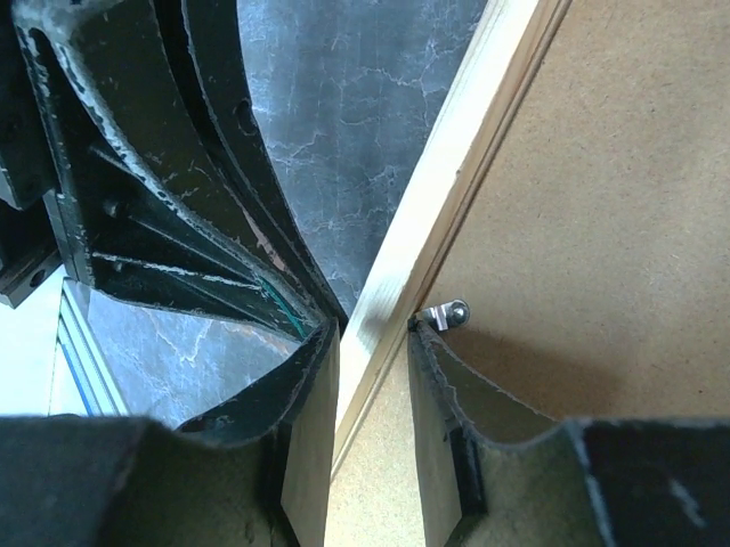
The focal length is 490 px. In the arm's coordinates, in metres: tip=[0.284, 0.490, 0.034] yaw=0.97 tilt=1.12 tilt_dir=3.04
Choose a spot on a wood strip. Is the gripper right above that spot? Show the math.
Wood strip: at (520, 22)
Going straight down, the gripper lands at: (380, 329)
Offset right in the picture ≈ 0.050 m
Offset up in the picture ≈ 0.076 m
Picture right, in the arm's axes = (cos(yaw), sin(yaw)) = (cos(0.97), sin(0.97)) = (0.565, 0.825)
Picture up, in the arm's axes = (-sin(yaw), cos(yaw)) = (-0.825, 0.565)
Move = offset right · picture right + offset up · picture up = 0.050 · (0.565, 0.825) + 0.076 · (-0.825, 0.565) = (-0.034, 0.084) m
Target = tip + move = (0.284, 0.490) + (-0.034, 0.084) = (0.250, 0.574) m
Distance to move = √((-0.034)² + 0.084²) = 0.091 m
Lined up (within 0.02 m)? 0.091 ≥ 0.02, so no
